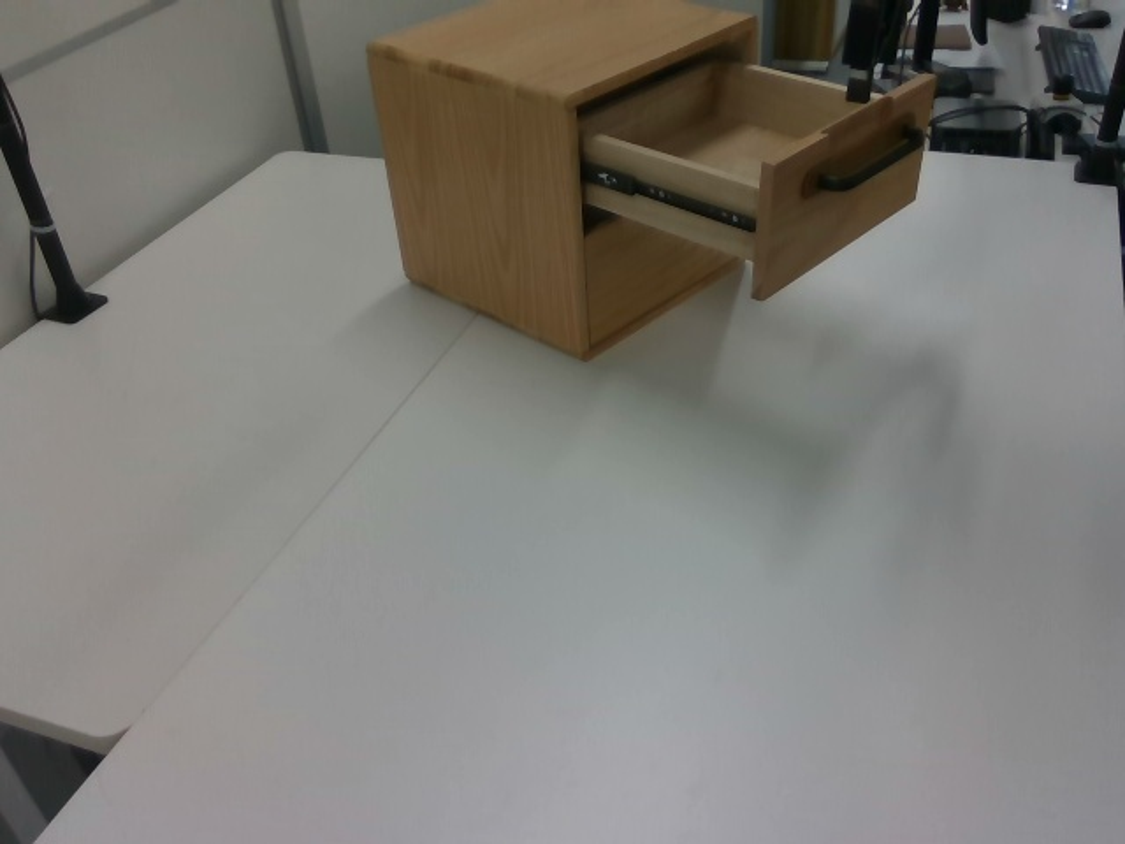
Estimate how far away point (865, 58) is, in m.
0.965
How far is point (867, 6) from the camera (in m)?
0.941
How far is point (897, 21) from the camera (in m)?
1.049
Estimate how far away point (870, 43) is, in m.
0.955
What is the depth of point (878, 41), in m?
0.979
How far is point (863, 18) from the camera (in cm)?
94.7
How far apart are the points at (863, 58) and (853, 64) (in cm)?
1.1
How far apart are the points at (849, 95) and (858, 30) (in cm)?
7.1
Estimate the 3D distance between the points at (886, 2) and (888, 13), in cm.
1.3
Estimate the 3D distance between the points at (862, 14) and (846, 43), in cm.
2.8
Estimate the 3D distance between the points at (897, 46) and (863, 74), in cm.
10.1
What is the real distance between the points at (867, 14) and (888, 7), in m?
0.045
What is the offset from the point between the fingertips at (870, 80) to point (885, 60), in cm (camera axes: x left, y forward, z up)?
-2.2, 2.6, 2.8
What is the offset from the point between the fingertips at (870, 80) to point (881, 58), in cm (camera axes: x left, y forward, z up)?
-1.8, 2.7, 3.0
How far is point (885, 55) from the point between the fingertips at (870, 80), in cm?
4.4
